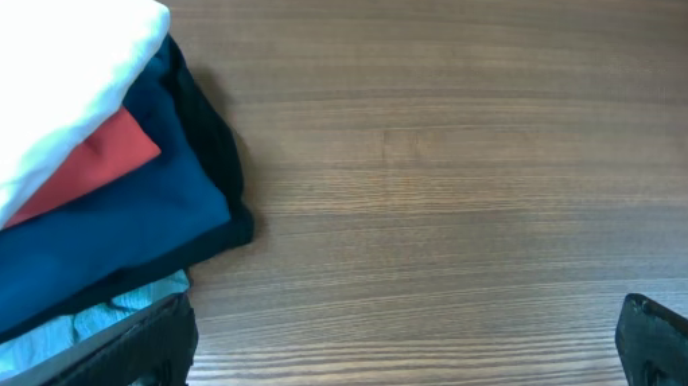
- How far forward must the end effector still travel before its fingertips draw even with the white garment at [69, 34]?
[1] 204 millimeters
[2] 104 millimeters
- 1
- How far forward must the end effector still travel before its fingertips draw even with the cloth at [117, 148]?
[1] 333 millimeters
[2] 615 millimeters
[3] 180 millimeters
[4] 1135 millimeters
- 3
- How far is the cloth at [117, 148] laterally from where the fingertips are?
[1] left: 186 millimeters
[2] right: 186 millimeters
- 1
- what correction lines the end effector up with the white garment at [69, 34]? horizontal and vertical
[1] right: 211 millimeters, up: 25 millimeters
[2] left: 211 millimeters, up: 25 millimeters
[3] right: 211 millimeters, down: 25 millimeters
[4] left: 211 millimeters, down: 25 millimeters
- 2
